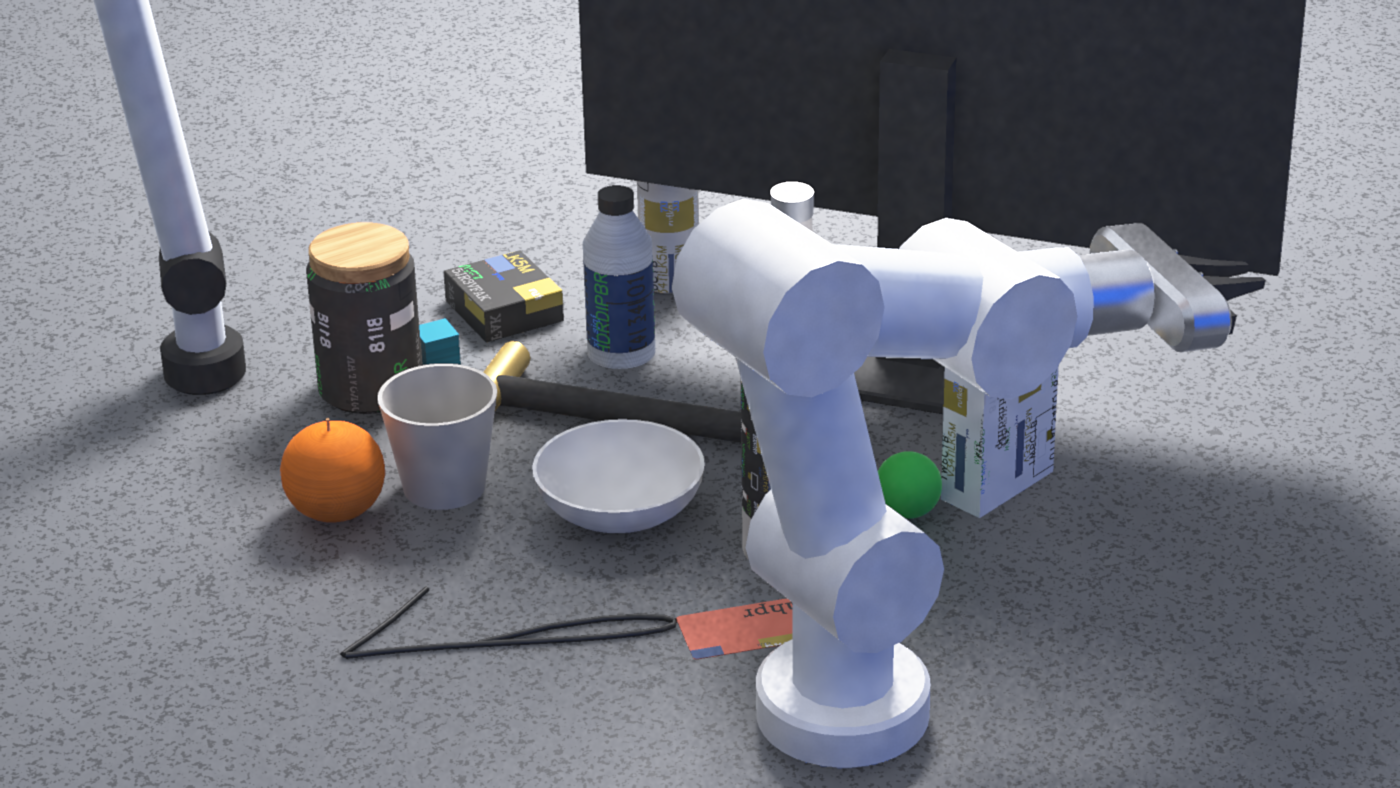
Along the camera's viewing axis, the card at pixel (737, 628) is 2.10 meters out.
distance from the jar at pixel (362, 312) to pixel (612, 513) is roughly 0.30 meters
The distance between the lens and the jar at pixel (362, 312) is 2.31 meters.
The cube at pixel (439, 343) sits 2.41 meters from the camera.
